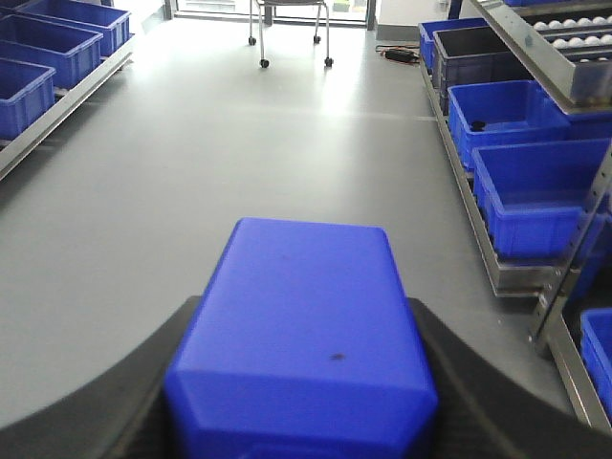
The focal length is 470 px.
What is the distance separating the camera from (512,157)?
1.477 metres

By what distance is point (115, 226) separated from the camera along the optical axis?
1745 mm

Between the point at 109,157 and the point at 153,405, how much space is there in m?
2.259

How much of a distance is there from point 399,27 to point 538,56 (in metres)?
2.637

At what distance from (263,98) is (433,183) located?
116.7cm

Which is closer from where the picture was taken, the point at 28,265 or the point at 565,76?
the point at 565,76

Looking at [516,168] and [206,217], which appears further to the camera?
[206,217]

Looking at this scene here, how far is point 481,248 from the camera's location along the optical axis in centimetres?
141.4

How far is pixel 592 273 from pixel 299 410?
1.277m

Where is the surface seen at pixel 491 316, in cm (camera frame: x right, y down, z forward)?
(55.3, 30.8, 141.5)

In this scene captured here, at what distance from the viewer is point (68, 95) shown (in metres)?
2.164

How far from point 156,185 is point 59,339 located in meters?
0.795

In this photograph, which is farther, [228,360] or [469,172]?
[469,172]

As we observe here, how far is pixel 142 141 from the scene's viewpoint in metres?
2.271

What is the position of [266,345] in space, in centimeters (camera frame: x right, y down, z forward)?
(-0.7, 2.4, 8.7)

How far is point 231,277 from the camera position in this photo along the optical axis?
0.350ft

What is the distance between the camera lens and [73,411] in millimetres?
73

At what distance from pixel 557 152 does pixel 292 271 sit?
1561 mm

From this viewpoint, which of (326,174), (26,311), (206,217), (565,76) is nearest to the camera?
(565,76)

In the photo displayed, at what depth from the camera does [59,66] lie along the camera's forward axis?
2.137 m

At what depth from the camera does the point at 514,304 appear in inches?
57.26

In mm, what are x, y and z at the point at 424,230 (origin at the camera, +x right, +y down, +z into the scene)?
(435, 64, 1742)

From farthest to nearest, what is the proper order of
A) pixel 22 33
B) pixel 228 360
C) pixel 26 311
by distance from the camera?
pixel 22 33 > pixel 26 311 > pixel 228 360
